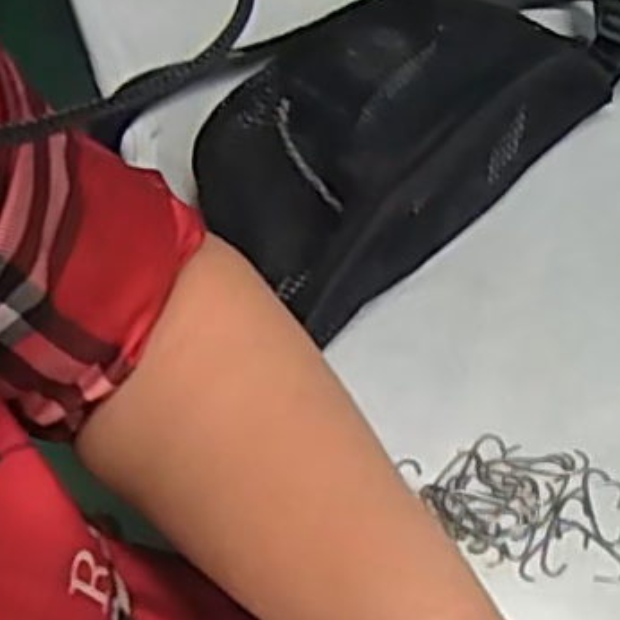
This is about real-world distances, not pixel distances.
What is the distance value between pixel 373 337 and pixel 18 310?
223 mm

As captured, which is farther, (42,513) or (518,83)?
(518,83)

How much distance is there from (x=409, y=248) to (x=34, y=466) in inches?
9.04

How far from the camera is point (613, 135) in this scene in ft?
1.761

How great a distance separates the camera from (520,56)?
0.477 meters

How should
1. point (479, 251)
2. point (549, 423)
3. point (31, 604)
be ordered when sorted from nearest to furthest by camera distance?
point (31, 604), point (549, 423), point (479, 251)

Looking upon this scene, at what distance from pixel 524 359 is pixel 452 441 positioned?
0.172 feet

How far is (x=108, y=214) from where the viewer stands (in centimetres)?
33.1

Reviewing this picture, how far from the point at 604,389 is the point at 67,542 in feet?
0.848

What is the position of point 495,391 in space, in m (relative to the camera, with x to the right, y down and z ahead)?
(0.082, 0.036, 0.458)

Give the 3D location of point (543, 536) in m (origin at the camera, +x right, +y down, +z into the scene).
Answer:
(0.095, 0.092, 0.422)

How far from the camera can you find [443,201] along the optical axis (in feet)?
1.542

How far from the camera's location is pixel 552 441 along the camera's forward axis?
17.41 inches

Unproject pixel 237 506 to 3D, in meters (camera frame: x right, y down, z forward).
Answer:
(-0.020, 0.054, 0.295)

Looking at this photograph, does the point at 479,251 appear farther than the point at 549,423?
Yes

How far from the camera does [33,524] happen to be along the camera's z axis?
11.02 inches

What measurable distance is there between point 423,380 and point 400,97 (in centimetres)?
12.7

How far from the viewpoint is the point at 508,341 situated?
471mm

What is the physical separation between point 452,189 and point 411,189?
2.3 cm

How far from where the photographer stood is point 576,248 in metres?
0.492

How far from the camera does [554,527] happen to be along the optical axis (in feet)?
1.392

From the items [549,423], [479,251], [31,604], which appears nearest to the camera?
[31,604]

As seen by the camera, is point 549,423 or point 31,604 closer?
point 31,604
